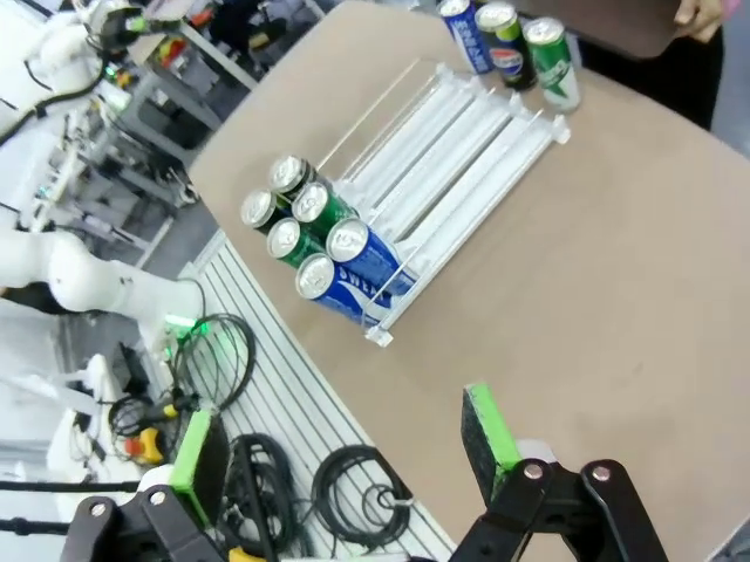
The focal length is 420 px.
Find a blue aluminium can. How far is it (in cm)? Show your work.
Pixel: (326, 283)
Edges: (332, 308), (353, 273)
Size in pixels = √((353 - 332)² + (308 - 273)²) = 41 px
Physical size ≈ 4.6 cm
Depth = focal length × physical size / size in pixels = 420 × 4.6 / 41 = 47.1 cm
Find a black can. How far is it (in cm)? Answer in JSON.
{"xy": [498, 22], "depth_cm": 44.7}
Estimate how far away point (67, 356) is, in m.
2.982
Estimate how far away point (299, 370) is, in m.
0.781
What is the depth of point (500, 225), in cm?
51.6
